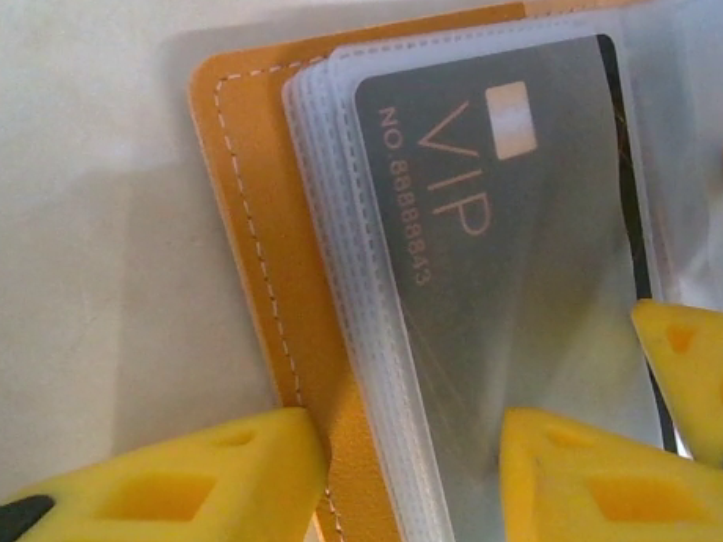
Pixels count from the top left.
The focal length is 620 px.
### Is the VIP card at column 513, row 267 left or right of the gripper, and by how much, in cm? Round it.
2 to the right

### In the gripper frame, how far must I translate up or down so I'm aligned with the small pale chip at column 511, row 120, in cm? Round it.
4 up

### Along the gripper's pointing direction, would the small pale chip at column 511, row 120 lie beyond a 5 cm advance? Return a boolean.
false

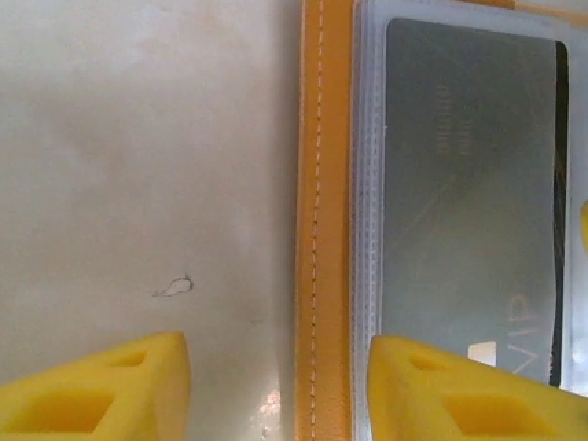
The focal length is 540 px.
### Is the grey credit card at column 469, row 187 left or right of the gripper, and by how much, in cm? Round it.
4 to the right

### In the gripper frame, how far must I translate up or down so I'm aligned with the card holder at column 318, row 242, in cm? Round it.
1 up

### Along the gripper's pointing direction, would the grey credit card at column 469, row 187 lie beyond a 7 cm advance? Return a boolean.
false

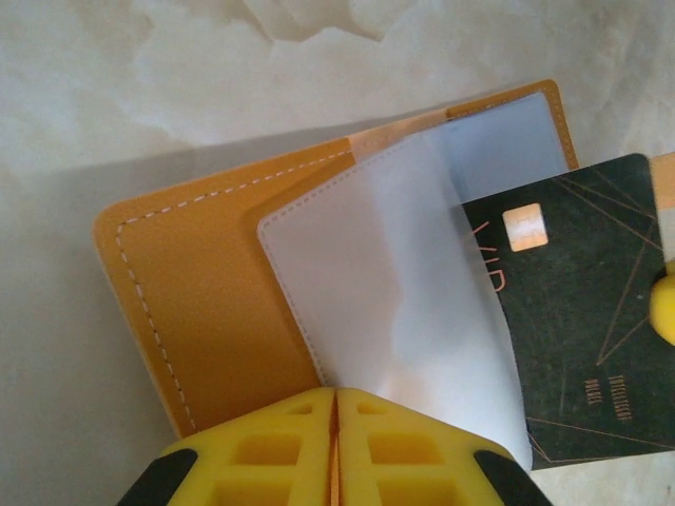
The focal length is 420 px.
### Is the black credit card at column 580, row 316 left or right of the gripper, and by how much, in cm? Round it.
6 to the right

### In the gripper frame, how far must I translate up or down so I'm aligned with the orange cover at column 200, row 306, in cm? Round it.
3 up

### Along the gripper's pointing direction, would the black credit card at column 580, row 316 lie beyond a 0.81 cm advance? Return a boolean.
true

